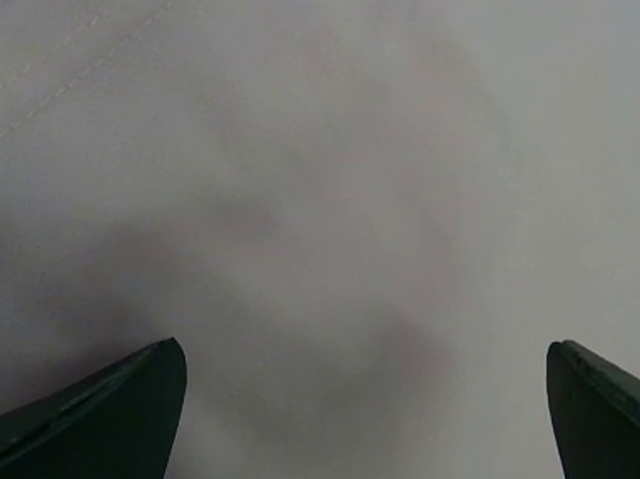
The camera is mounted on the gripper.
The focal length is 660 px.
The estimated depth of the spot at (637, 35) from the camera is 9.5 inches.
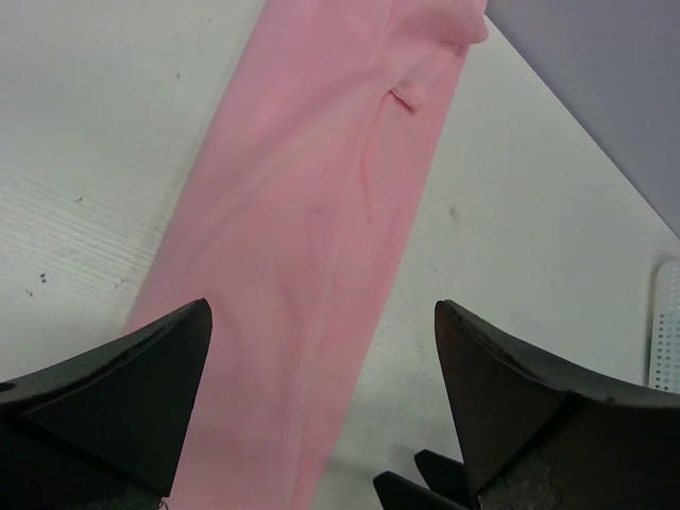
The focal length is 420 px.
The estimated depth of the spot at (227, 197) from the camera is 12.1 inches.
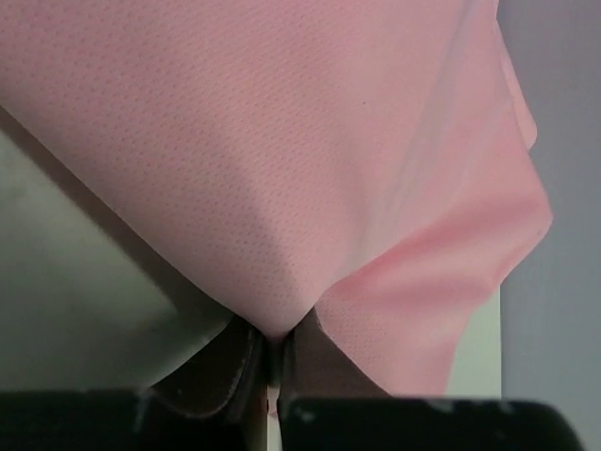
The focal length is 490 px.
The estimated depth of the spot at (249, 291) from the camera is 4.7 inches.
